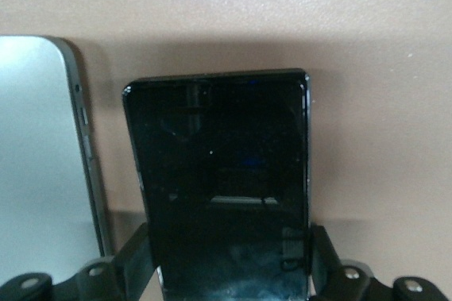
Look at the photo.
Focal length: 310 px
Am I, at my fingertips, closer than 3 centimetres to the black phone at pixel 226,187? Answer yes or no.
No.
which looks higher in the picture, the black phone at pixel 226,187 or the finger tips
The black phone at pixel 226,187.
